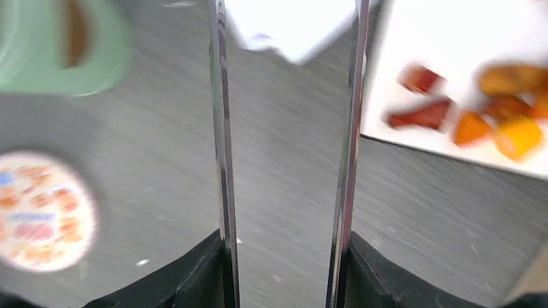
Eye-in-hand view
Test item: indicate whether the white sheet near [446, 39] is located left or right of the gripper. Right, as far as I can tell.
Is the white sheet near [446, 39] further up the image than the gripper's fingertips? Yes.
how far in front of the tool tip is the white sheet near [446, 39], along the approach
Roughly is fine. 10 in.
